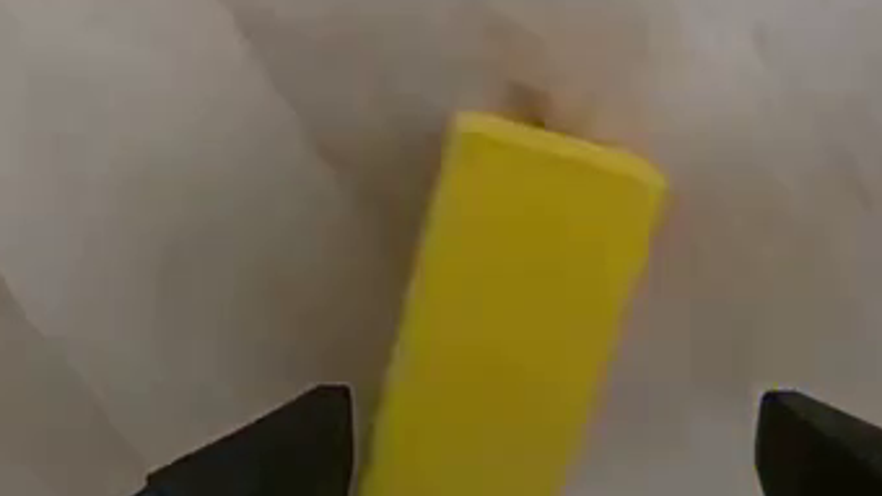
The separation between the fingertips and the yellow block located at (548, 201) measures 3 cm.
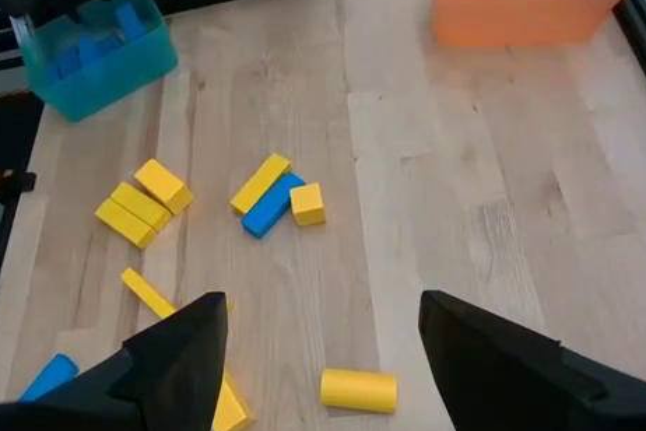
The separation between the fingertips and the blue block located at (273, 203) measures 36 cm.
